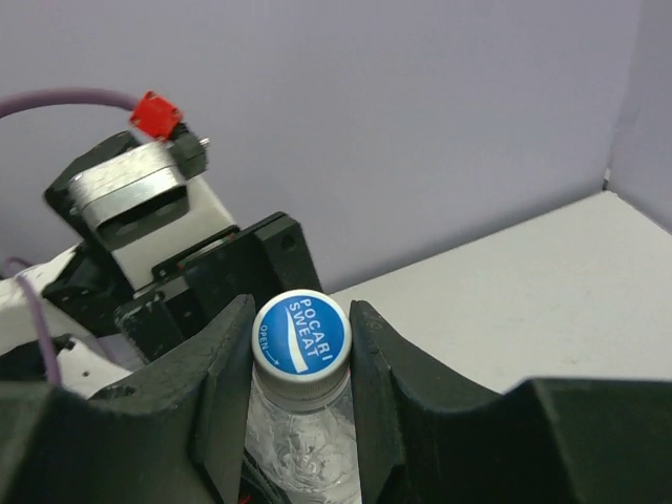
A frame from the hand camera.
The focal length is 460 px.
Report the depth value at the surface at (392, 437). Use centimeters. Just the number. 7.4
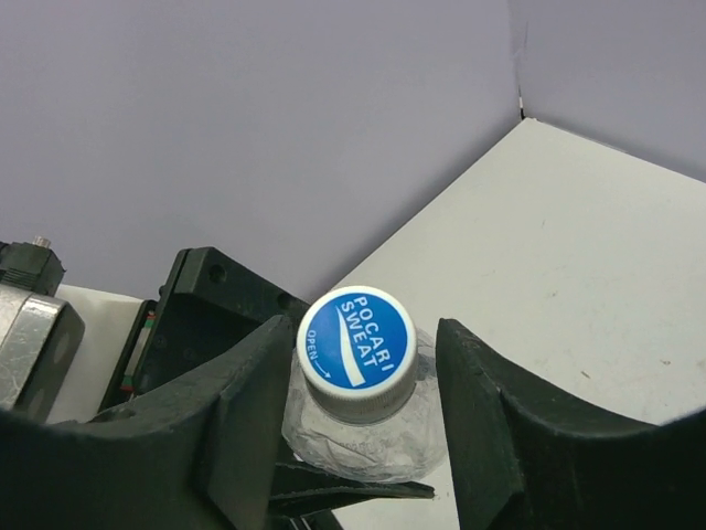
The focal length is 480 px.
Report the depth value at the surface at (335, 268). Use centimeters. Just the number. 82.2
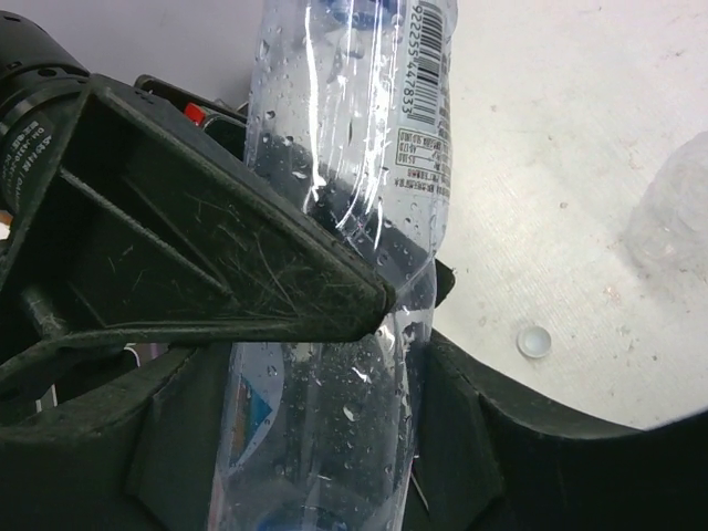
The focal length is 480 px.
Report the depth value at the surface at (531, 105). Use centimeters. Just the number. 53.6
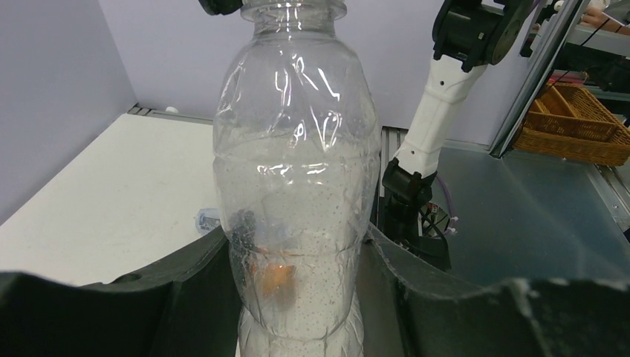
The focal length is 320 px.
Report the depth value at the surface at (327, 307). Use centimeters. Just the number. 9.0
